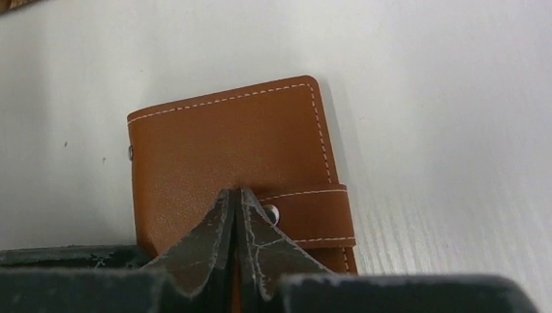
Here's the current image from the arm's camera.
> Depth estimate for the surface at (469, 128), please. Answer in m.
0.162
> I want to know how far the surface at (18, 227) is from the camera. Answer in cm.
17.3
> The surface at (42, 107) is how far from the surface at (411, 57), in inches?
6.3
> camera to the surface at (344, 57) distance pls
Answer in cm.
17.2
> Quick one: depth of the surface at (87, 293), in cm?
3.2
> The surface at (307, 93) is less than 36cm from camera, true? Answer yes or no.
Yes
